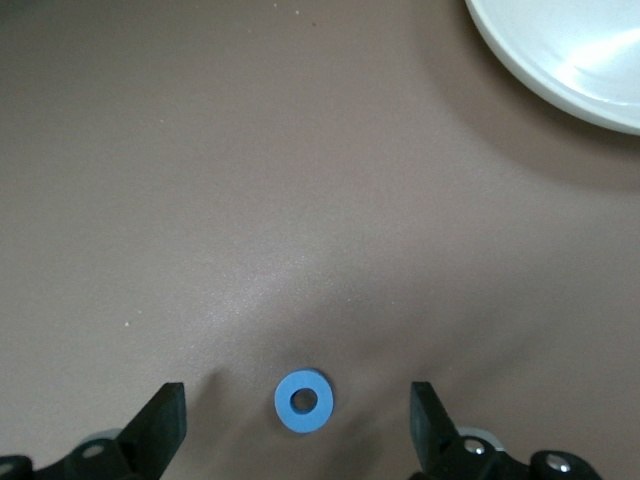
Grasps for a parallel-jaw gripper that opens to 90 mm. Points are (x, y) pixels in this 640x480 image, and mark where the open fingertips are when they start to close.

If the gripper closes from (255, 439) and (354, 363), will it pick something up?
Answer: Yes

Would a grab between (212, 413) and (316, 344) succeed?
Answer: No

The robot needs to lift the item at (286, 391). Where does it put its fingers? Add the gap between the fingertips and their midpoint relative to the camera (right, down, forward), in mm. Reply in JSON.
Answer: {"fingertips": [[252, 392], [358, 408]], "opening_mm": 47, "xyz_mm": [-8, 68, 169]}

